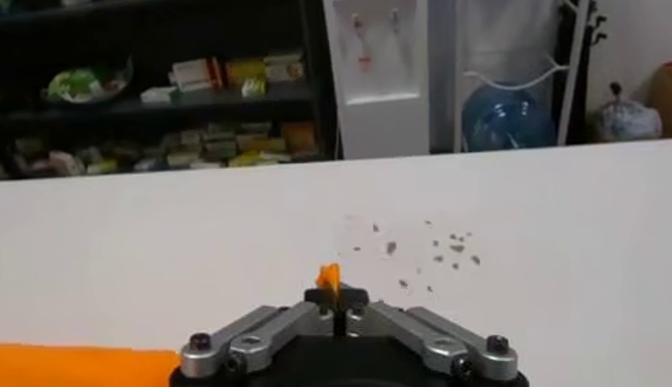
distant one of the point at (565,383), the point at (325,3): The point at (325,3)
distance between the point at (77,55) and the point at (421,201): 195 centimeters
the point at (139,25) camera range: 177 centimeters
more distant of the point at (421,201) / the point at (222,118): The point at (222,118)
